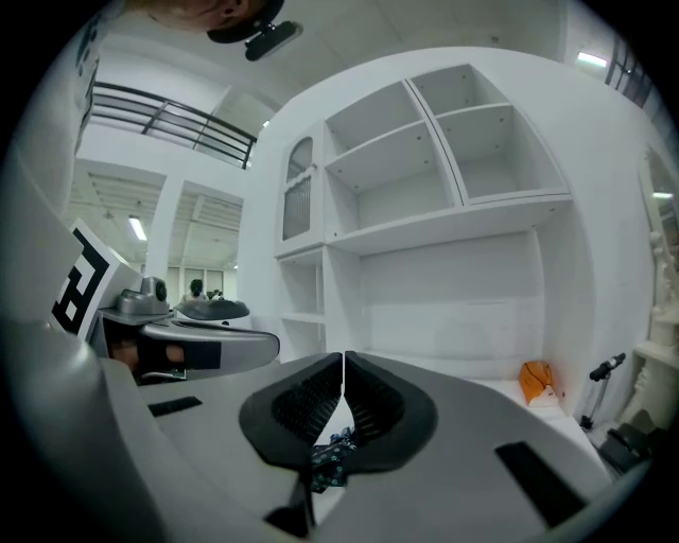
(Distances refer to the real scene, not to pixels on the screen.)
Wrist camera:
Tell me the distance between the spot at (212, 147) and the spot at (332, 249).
115.3 in

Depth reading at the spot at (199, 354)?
2.9 in

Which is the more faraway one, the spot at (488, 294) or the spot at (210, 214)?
the spot at (210, 214)

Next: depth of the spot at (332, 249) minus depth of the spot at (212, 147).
-44.1 in

